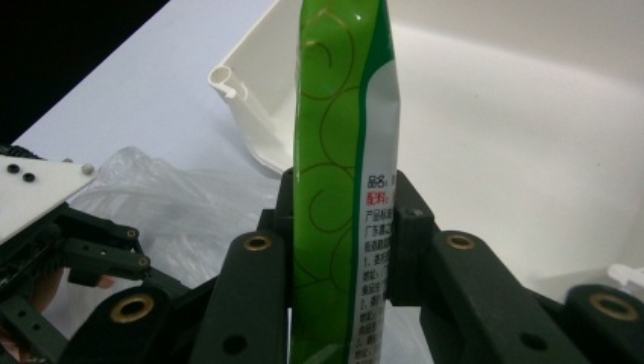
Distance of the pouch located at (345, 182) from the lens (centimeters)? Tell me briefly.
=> Looks like 7.1 centimeters.
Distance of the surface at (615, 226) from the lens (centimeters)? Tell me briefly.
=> Looks like 20.7 centimeters.
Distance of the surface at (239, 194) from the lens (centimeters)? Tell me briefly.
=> Looks like 28.1 centimeters.
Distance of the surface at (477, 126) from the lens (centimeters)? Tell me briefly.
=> Looks like 26.1 centimeters.
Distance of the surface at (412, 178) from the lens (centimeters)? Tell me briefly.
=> Looks like 25.7 centimeters.
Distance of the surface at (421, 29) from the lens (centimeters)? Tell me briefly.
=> Looks like 31.7 centimeters.
